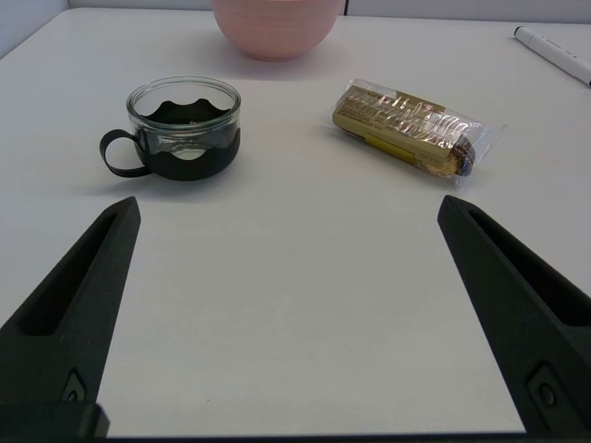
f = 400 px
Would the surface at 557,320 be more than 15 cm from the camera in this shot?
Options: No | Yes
No

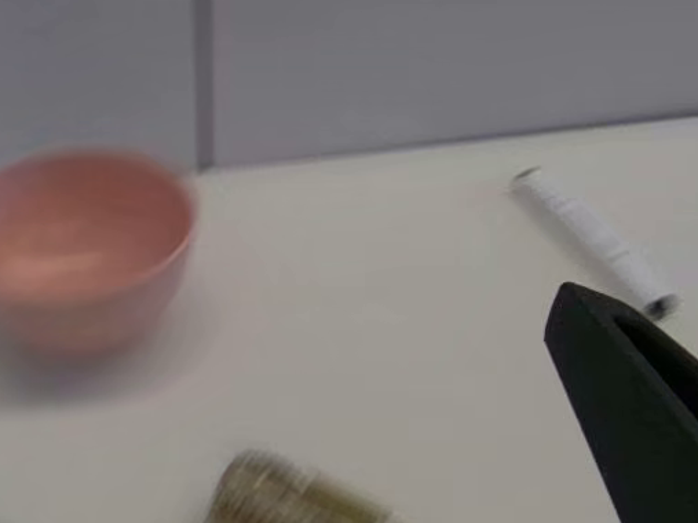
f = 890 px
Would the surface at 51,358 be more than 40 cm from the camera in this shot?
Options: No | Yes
Yes

